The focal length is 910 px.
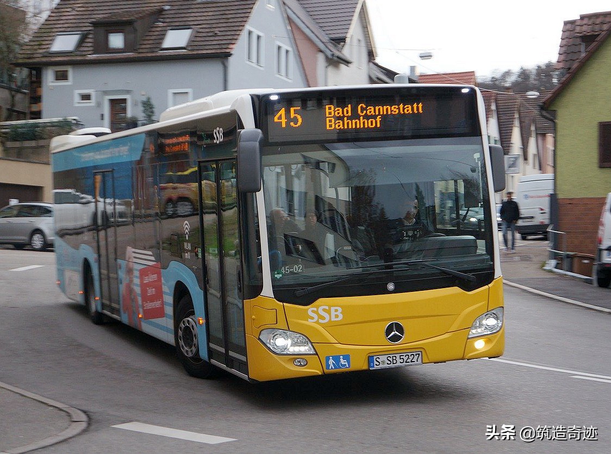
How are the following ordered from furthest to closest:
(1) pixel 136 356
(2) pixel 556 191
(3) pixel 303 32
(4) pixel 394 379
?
1. (3) pixel 303 32
2. (2) pixel 556 191
3. (1) pixel 136 356
4. (4) pixel 394 379

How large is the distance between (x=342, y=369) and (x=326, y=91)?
92.1 inches

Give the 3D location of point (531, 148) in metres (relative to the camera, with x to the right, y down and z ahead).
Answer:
(19.22, -6.69, 77.31)

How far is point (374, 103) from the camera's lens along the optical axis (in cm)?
788

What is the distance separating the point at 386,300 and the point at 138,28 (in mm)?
36113

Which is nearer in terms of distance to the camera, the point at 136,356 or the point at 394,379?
the point at 394,379

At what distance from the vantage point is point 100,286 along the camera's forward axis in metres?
13.1

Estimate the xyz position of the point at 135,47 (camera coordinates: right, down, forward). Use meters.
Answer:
(-7.73, -8.14, 41.31)

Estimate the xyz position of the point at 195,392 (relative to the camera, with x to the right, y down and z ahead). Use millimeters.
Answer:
(-1031, 1560, 8570)

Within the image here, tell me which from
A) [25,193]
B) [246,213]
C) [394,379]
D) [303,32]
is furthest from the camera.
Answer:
[303,32]

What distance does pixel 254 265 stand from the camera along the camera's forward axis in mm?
7445

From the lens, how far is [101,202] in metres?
12.6

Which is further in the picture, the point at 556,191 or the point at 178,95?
the point at 178,95

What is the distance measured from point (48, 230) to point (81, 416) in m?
24.2

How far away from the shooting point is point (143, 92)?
4147 centimetres

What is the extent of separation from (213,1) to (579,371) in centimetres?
3478

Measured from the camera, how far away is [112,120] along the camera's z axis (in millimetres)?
42469

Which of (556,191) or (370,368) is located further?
(556,191)

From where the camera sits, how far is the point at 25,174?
39094mm

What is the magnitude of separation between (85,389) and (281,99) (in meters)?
3.54

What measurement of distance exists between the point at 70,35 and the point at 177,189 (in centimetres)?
3615

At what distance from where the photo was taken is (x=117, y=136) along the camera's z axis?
460 inches

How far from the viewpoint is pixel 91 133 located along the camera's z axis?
14.4 m
